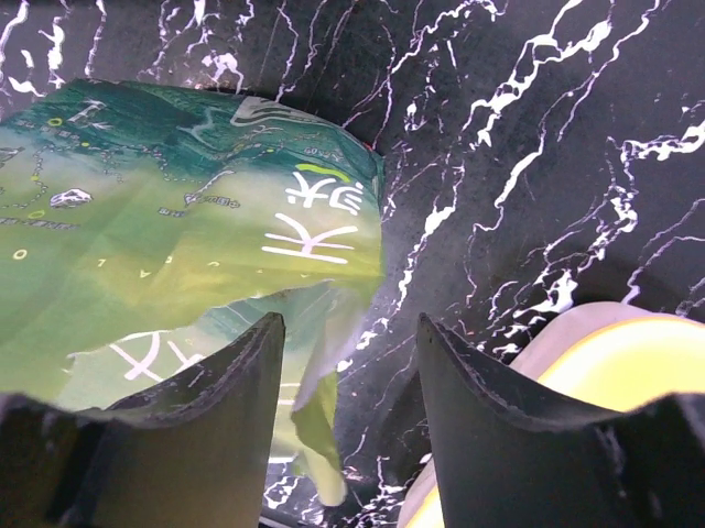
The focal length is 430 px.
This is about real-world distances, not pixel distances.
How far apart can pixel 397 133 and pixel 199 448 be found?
284 millimetres

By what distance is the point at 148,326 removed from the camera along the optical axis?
125 mm

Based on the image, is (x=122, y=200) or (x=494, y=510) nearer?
(x=494, y=510)

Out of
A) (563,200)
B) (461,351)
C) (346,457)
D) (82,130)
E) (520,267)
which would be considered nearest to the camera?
(461,351)

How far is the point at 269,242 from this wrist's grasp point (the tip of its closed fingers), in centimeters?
4.0

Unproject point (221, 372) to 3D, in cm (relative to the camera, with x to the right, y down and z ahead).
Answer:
(-2.9, 2.2, 9.2)

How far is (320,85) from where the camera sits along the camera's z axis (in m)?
0.31

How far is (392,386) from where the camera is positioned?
39.8 centimetres

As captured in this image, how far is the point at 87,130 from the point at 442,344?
0.19m

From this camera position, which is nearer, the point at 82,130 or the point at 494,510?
the point at 494,510

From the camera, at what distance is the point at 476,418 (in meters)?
0.08

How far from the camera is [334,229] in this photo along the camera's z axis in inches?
6.32

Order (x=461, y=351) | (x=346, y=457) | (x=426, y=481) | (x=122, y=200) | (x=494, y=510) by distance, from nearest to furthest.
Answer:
(x=494, y=510) < (x=461, y=351) < (x=122, y=200) < (x=426, y=481) < (x=346, y=457)

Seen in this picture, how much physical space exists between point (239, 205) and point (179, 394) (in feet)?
0.32

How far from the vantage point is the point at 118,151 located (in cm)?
18.6

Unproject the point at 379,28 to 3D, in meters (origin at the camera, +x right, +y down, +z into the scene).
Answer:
(0.015, -0.164, 0.291)

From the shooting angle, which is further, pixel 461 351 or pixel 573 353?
pixel 573 353

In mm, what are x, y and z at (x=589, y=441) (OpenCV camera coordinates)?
(25, 18, 46)

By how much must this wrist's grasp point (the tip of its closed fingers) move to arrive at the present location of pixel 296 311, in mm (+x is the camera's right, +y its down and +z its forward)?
(-20, -3, 10)

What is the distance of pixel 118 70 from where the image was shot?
0.30m

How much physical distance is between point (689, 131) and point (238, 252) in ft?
1.11

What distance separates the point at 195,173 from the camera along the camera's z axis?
0.18 metres

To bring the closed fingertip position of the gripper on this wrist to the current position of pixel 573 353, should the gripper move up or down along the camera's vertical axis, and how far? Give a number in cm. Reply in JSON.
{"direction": "down", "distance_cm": 3.7}

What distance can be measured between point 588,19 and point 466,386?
0.31m

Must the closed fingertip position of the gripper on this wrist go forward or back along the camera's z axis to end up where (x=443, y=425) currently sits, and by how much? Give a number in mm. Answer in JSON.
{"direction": "back", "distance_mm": 41}

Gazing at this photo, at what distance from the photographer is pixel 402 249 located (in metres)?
0.35

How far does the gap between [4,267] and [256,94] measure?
221mm
